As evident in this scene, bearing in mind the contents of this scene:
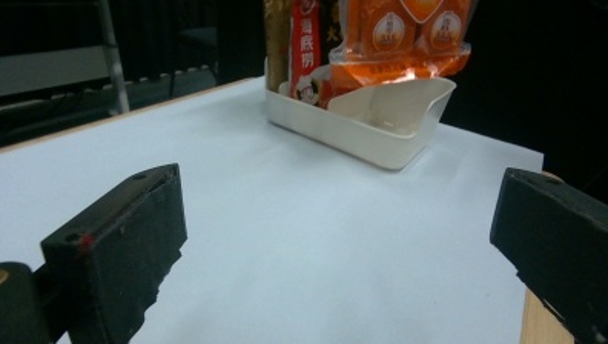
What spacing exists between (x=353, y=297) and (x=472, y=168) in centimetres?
28.3

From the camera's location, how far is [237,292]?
0.243 metres

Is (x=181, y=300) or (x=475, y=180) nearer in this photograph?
(x=181, y=300)

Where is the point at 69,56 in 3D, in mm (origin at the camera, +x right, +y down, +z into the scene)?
(-1066, -528, 1512)

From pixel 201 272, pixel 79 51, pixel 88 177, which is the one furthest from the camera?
pixel 79 51

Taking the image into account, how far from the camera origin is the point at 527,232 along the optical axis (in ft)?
0.264

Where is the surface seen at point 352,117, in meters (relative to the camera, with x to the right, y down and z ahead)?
(0.070, -0.079, 0.484)

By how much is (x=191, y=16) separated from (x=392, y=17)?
1983mm

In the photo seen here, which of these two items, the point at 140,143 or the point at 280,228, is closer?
the point at 280,228

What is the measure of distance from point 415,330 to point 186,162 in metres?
0.288

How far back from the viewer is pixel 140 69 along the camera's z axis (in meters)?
2.261

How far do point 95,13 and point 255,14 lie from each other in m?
0.919

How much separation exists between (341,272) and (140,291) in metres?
0.215

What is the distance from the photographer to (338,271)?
27.0 cm

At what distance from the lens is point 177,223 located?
0.084m

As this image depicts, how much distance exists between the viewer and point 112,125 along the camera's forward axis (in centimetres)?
43.9

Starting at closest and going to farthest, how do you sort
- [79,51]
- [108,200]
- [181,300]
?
[108,200] < [181,300] < [79,51]

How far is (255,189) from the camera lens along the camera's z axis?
0.351 metres

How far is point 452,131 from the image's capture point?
535 mm

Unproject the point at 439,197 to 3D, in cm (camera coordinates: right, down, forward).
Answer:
(15.3, 2.9, 37.4)

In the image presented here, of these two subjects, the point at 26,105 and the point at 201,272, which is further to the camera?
the point at 26,105

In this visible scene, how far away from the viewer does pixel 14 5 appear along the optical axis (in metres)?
1.402

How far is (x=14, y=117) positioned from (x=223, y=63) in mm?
1160
